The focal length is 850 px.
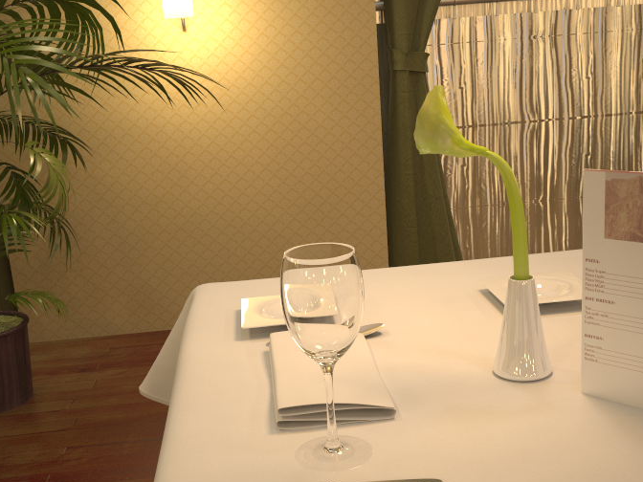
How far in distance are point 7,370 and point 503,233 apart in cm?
228

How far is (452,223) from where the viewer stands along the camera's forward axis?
3.87m

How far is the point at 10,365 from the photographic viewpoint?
9.80 feet

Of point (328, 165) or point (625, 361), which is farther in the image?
point (328, 165)

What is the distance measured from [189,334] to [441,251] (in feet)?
8.52

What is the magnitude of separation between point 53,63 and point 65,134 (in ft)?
3.33

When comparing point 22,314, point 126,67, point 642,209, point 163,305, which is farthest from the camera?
point 163,305

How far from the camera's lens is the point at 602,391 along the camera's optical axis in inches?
39.8

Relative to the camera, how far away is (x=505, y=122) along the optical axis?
3906mm

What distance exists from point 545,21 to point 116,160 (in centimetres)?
199

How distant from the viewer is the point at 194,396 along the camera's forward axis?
1.10 m

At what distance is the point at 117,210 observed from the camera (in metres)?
3.65

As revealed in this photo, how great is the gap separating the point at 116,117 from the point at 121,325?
918 millimetres

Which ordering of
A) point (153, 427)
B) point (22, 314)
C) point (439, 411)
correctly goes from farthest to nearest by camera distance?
point (22, 314) → point (153, 427) → point (439, 411)

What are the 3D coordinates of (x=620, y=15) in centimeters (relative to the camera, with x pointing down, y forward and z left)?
(-101, 385, -134)

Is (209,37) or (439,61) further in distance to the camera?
(439,61)

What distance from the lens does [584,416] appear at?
97 cm

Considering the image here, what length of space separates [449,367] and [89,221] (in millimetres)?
2779

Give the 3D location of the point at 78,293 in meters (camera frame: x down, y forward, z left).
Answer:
(0.23, 3.71, 1.07)

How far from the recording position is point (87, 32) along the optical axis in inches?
115

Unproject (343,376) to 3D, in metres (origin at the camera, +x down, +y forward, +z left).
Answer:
(0.18, 1.09, -0.03)

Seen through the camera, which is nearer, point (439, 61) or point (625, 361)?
point (625, 361)

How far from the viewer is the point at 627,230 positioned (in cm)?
95
